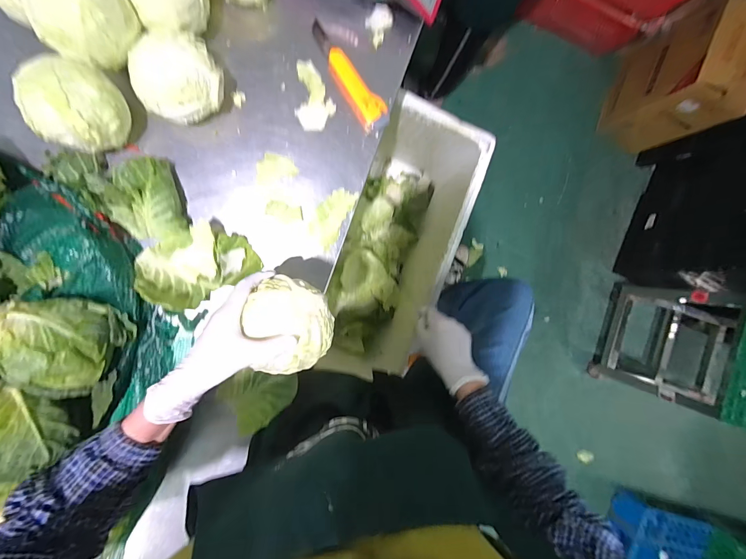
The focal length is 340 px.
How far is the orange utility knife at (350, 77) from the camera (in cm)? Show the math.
Edges: (313, 21), (382, 127)
Physical size parallel to the image plane ≈ 21.1 cm
Size in pixels = √((382 - 313)² + (127 - 21)²) = 126 px
Depth = focal length · physical size / size in pixels = 340 · 21.1 / 126 = 56.9 cm
